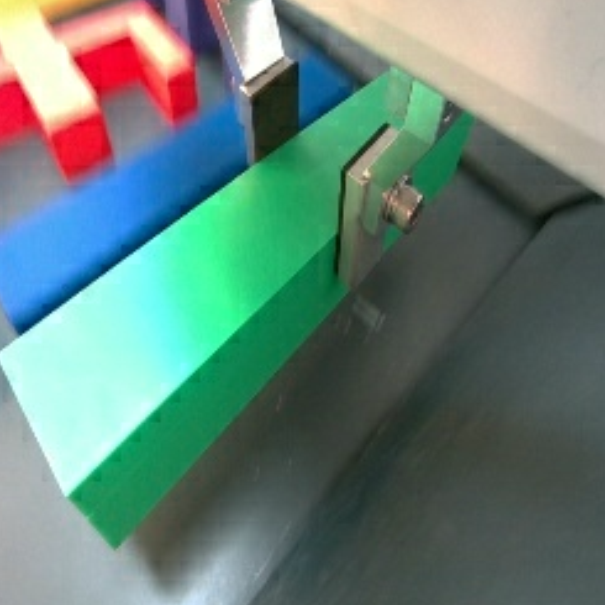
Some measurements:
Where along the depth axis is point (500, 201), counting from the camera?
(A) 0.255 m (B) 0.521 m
A
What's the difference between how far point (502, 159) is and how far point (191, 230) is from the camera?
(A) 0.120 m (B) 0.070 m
A
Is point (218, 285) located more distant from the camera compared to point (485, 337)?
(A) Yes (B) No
B
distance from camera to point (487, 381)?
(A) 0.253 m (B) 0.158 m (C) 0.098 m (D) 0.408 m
B
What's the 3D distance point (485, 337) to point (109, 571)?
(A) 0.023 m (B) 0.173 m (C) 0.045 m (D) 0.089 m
B
